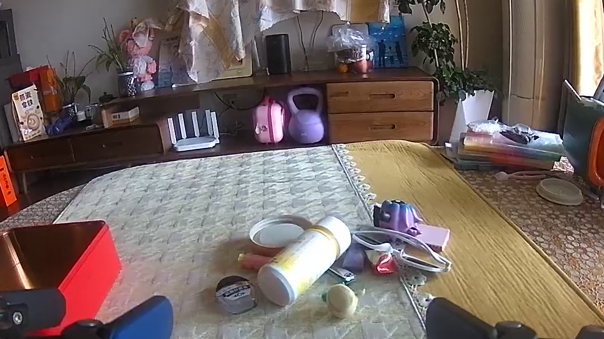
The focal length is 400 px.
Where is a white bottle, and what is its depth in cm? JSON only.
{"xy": [305, 260], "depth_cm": 36.9}
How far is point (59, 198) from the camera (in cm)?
69.4
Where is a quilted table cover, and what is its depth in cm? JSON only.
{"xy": [257, 191], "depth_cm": 61.9}
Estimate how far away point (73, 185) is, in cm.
200.8
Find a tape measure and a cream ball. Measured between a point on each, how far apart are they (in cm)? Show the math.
Tape measure: pixel (234, 294), depth ≈ 36.8 cm
Cream ball: pixel (343, 300), depth ≈ 34.1 cm
Gap across the image ≈ 10.0 cm
Depth gap = 36.8 - 34.1 = 2.7 cm
Total distance = √(gap across the image² + depth gap²) = √(10.0² + 2.7²) = 10.4 cm
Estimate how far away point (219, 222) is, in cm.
53.8
